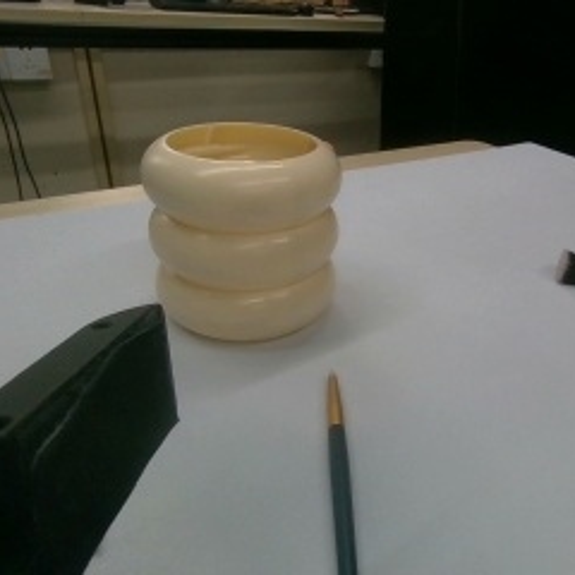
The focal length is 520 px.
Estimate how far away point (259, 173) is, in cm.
23.9
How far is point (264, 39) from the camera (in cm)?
117.7
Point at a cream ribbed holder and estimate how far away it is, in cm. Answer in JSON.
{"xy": [240, 178], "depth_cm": 23.7}
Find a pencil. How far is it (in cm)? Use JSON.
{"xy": [336, 413], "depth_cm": 23.4}
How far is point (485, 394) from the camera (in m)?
0.261
